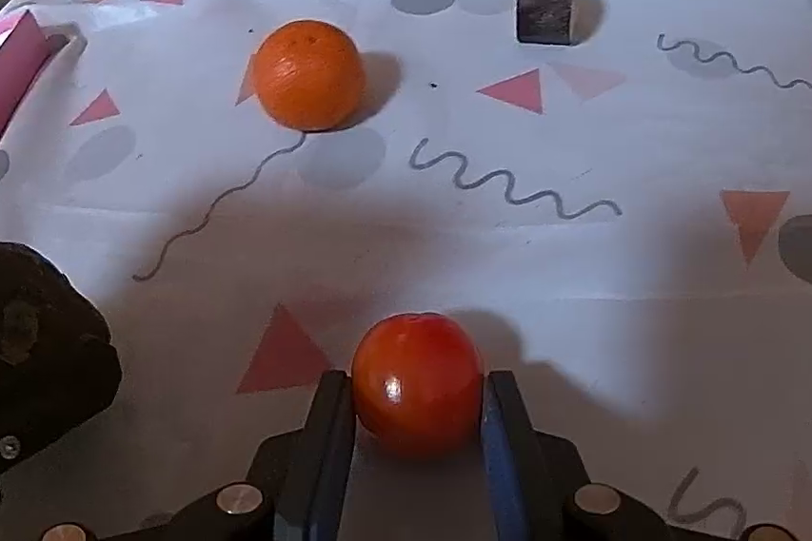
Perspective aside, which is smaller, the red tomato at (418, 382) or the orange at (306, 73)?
the red tomato
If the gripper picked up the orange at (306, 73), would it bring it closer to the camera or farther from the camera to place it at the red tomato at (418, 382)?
closer
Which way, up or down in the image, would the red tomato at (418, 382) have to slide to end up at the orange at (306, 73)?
up
